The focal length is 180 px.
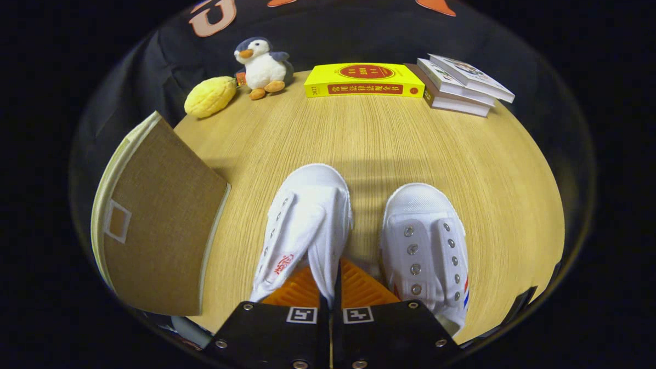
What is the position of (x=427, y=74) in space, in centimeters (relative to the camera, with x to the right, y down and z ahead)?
(24.5, -31.9, 31.6)

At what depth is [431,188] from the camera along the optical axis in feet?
0.498

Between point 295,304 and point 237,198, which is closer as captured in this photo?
point 295,304

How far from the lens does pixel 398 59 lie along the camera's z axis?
431 millimetres

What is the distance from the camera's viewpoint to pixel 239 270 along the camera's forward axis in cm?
17.1

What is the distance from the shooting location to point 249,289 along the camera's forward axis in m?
0.157

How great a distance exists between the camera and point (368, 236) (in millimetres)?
179

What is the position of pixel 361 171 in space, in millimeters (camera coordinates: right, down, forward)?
(42, -19, 224)

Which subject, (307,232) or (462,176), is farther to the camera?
(462,176)

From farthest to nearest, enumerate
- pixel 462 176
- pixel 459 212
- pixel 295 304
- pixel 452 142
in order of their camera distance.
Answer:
pixel 452 142
pixel 462 176
pixel 459 212
pixel 295 304

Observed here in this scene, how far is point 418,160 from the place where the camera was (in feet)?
0.724

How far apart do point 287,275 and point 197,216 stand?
16.3cm

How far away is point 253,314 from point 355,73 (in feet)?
1.532

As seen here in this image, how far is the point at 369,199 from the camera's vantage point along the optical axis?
0.659 ft

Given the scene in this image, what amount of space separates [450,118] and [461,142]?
7.9 centimetres

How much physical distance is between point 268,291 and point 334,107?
1.109ft

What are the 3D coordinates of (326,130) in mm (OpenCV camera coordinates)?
(-3, -100, 279)

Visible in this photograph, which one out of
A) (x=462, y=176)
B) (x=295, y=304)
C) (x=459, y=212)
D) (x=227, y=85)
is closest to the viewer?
(x=295, y=304)

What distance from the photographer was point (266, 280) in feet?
0.333

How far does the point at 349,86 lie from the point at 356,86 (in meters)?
0.014

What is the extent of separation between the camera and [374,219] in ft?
0.616

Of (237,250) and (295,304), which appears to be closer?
(295,304)
